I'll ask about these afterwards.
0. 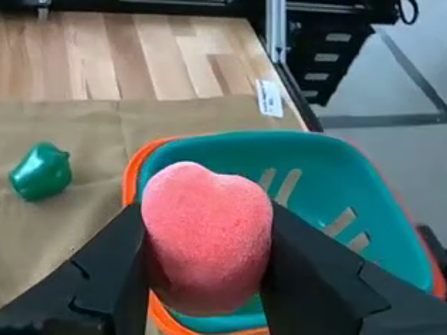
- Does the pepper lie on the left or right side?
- left
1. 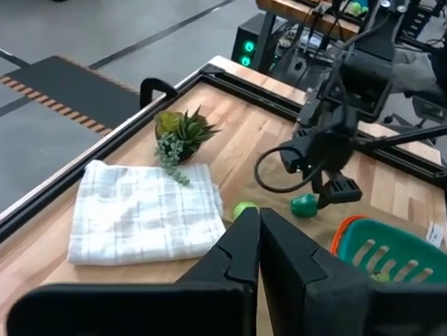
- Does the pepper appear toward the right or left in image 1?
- right
